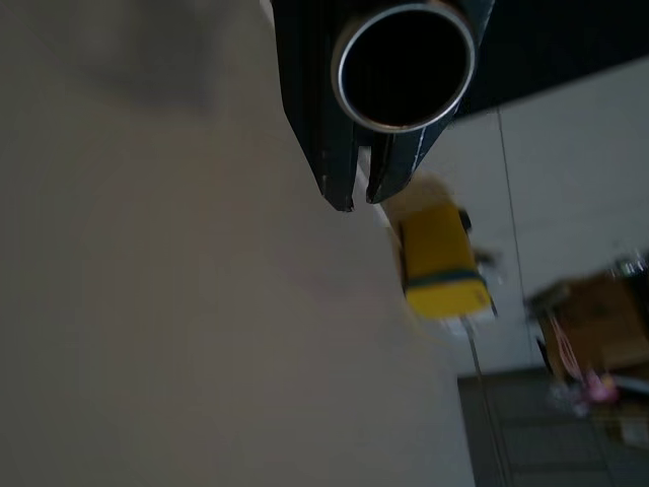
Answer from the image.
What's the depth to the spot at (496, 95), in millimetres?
876mm or so.
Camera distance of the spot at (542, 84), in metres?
The spot at (542, 84) sits about 0.857m away.
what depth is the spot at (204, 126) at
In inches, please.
It's about 17.6in away.
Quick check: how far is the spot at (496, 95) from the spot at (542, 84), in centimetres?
Estimated: 9.4cm.
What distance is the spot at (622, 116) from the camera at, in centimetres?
Depth: 91.3cm.
